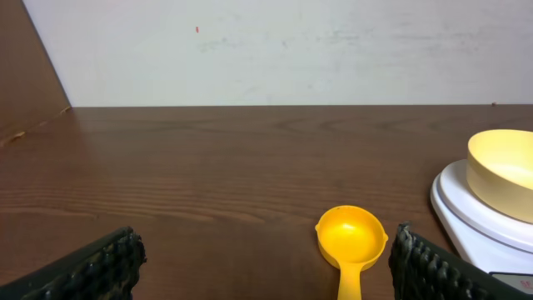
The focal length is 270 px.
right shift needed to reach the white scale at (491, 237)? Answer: yes
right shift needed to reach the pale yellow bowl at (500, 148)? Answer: yes
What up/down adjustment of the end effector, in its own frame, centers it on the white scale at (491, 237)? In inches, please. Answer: 4.5 in down
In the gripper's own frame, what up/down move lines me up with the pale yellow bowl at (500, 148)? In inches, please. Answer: 2.4 in down
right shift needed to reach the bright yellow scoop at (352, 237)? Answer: yes
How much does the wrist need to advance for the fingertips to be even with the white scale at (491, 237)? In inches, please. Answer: 4.8 in
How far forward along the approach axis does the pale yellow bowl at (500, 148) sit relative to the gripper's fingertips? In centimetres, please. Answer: 20.8 cm
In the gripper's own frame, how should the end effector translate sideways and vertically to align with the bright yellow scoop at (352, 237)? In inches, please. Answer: 3.4 in right / 5.2 in down
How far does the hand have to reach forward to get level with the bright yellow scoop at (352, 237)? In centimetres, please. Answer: 14.1 cm
